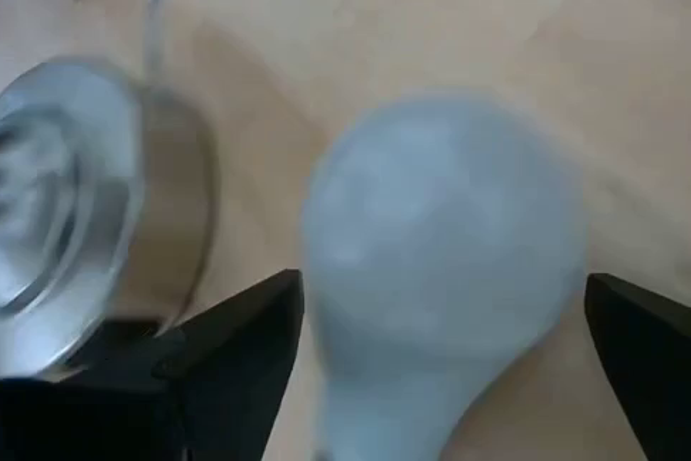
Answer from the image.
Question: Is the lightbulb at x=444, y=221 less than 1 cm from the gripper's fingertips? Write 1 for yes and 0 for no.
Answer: 0

